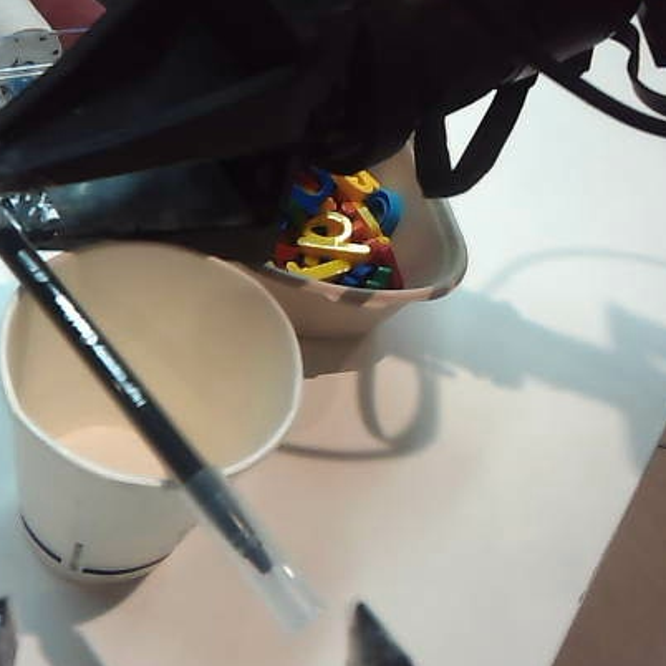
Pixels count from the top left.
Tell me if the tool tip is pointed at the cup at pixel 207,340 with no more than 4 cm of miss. yes
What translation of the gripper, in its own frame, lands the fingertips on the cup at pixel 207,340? 0.5 cm left, 2.9 cm down, 12.5 cm forward
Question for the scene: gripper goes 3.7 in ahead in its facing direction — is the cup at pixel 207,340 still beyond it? yes
